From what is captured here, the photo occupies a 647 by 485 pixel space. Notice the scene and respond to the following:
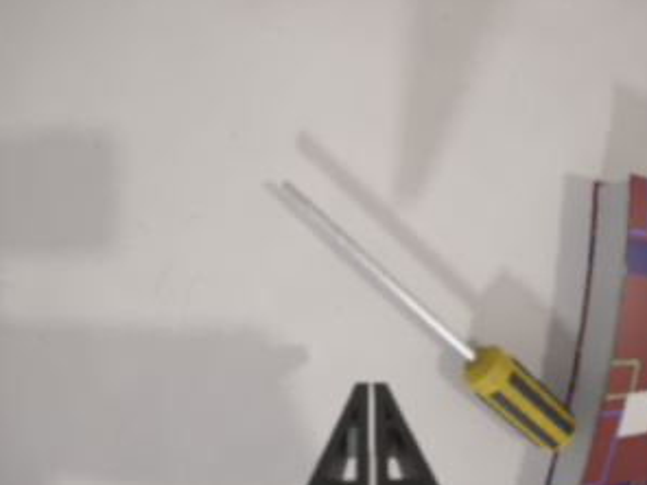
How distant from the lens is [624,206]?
11.8 centimetres

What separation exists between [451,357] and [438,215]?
0.158 ft

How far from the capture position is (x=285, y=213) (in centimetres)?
13.3

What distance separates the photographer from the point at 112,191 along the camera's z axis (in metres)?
0.132

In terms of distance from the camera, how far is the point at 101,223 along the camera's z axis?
5.19 inches

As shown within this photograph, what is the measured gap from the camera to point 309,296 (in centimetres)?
13.3

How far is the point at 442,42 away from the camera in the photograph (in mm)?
134

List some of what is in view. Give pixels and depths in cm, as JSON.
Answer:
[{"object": "screwdriver", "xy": [481, 365], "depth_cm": 12.0}]

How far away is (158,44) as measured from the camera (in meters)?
0.132

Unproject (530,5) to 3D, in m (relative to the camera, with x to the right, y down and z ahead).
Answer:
(0.079, -0.094, 0.134)

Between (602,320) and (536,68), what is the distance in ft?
0.314

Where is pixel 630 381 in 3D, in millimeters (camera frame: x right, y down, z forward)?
(104, 49, 113)

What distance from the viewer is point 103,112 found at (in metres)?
0.132
